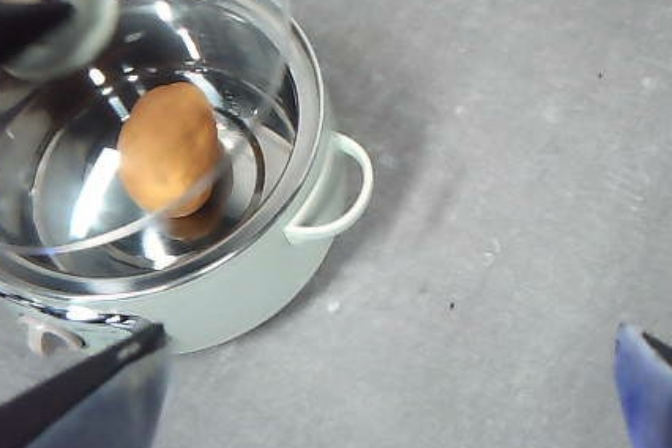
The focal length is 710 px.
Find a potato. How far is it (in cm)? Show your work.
Position in the image: (169, 149)
Endpoints: (166, 86), (174, 218)
Size in pixels = √((174 − 166)² + (218 − 86)²) = 132 px
Physical size ≈ 9.0 cm
Distance from the camera = focal length × physical size / size in pixels = 710 × 9.0 / 132 = 48.4 cm
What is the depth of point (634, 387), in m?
0.12
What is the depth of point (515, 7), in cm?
63.6
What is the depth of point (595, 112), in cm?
58.6
